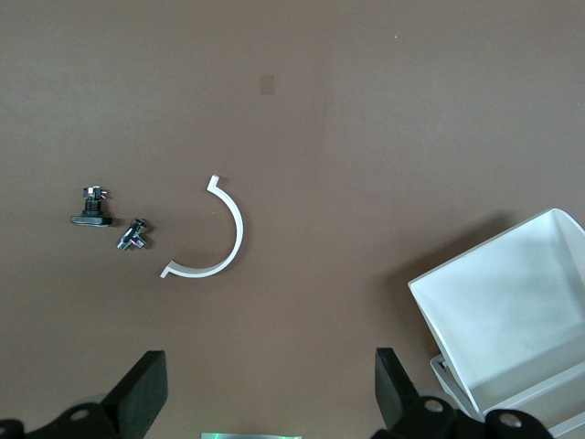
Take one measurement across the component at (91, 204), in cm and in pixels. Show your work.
Actual span ≈ 6.3 cm
Edge pixels: (91, 187), (91, 225)
Span in the image = 225 − 187 = 38 px
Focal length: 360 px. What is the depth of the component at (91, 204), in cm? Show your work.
Distance = focal length × actual span / span in the image = 360 × 6.3 / 38 = 59.7 cm
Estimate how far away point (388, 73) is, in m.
0.56
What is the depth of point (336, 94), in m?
0.57
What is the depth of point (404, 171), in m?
0.59
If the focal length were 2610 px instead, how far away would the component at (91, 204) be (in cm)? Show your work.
Distance = focal length × actual span / span in the image = 2610 × 6.3 / 38 = 432.7 cm
